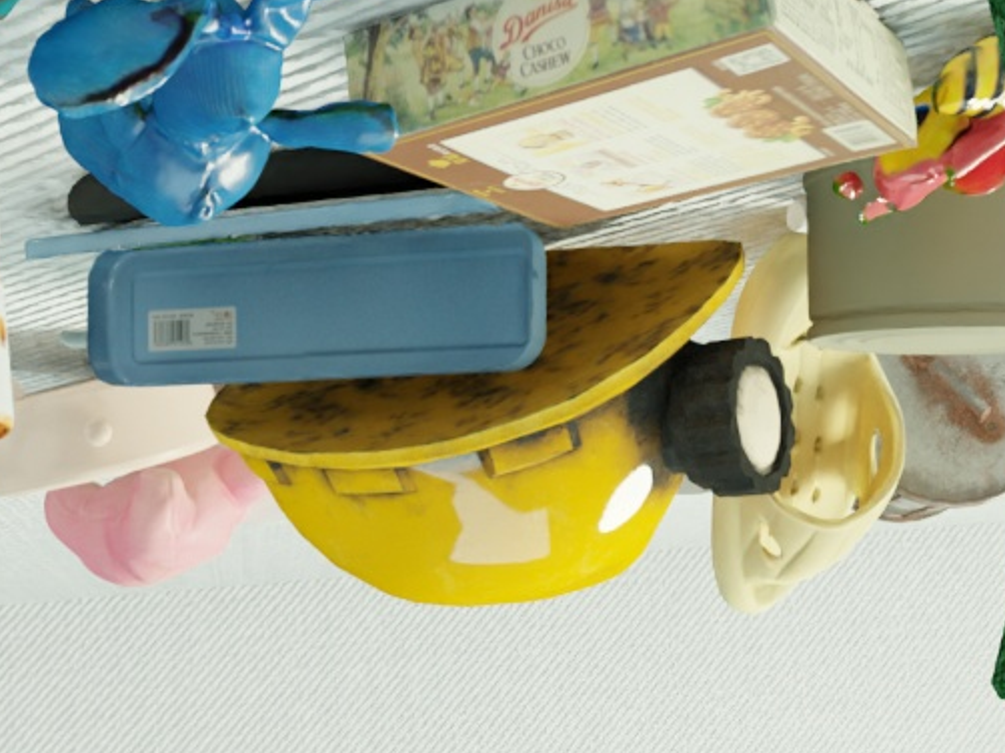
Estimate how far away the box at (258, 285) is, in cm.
72.8
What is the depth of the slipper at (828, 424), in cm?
94.2
